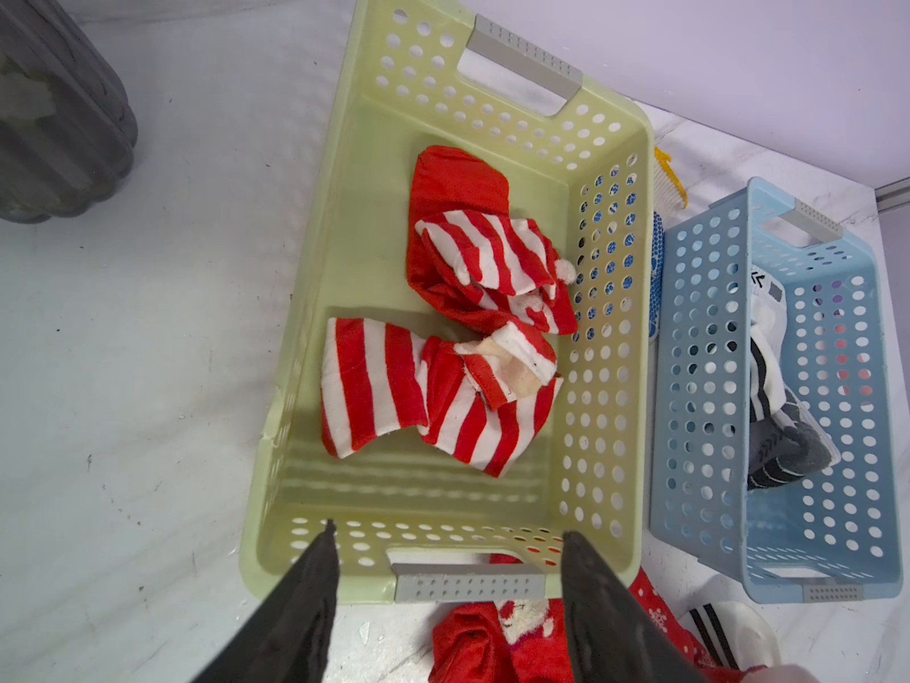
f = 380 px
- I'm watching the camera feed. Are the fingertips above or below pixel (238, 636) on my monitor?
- The fingertips appear above pixel (238, 636) in the picture.
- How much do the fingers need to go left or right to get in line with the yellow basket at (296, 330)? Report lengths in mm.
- 69 millimeters to the left.
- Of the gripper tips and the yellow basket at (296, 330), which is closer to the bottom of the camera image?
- The gripper tips are nearer the bottom of the camera image than the yellow basket at (296, 330).
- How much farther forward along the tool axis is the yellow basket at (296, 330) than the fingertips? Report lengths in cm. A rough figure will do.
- About 9 centimeters along the axis.
